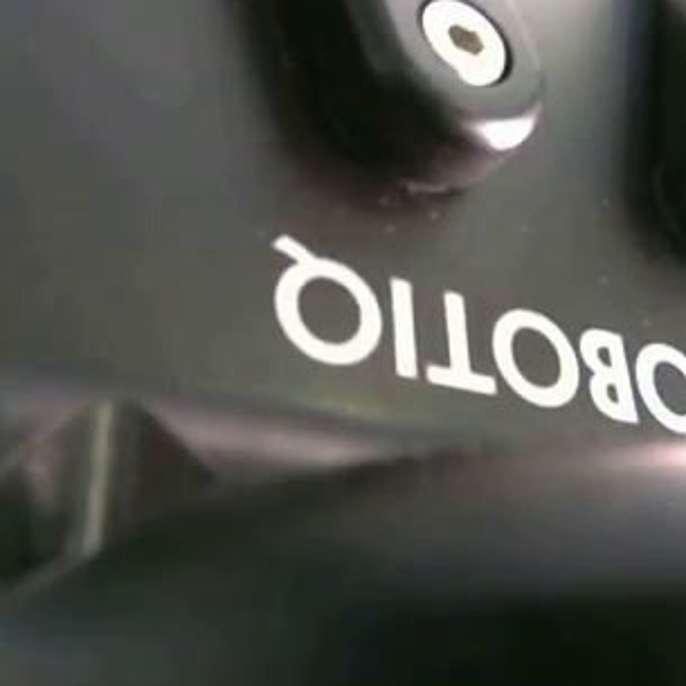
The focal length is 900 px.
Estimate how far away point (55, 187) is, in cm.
6.8
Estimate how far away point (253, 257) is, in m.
0.073
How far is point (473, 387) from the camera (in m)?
0.077
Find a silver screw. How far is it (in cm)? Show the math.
Position in the image: (464, 37)
Edges: (429, 2), (503, 77)
Span in pixels = √((503 − 429)² + (77 − 2)²) = 105 px
True span ≈ 1.0 cm
Depth = focal length × true span / span in pixels = 900 × 1.0 / 105 = 8.6 cm
